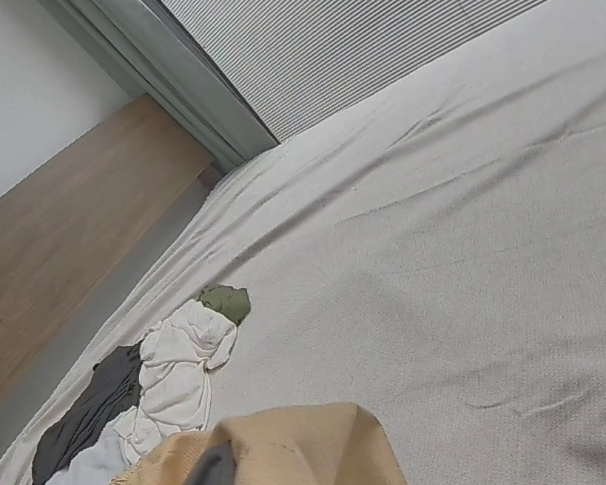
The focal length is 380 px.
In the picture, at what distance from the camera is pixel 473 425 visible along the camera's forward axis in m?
0.239

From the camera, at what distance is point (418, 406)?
0.280 metres

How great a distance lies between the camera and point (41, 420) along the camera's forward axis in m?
0.670

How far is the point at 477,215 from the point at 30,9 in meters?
1.731

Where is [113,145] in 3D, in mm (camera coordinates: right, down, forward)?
(-655, -345, 1214)

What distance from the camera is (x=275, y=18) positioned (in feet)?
3.909

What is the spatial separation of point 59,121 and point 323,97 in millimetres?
951

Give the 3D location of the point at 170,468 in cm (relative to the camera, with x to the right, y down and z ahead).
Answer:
(-10.9, 19.5, 28.6)

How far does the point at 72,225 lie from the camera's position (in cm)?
102.6

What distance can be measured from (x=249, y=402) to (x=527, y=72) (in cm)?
64.8

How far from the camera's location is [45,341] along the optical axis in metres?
0.868

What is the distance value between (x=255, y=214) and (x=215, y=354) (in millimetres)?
445

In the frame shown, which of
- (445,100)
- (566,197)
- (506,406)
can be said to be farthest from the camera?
(445,100)

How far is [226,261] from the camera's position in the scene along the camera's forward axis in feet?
2.590

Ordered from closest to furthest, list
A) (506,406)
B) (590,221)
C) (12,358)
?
(506,406) → (590,221) → (12,358)

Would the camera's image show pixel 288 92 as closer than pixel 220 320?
No

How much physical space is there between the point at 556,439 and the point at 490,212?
246 millimetres

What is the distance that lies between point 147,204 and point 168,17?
73.8 cm

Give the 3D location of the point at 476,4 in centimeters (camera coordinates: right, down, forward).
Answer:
(51.8, -67.6, 97.0)

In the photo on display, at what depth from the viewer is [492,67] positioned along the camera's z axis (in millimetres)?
673

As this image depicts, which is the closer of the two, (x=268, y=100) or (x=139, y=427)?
(x=139, y=427)

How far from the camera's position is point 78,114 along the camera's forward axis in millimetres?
1222

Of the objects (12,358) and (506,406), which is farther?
(12,358)
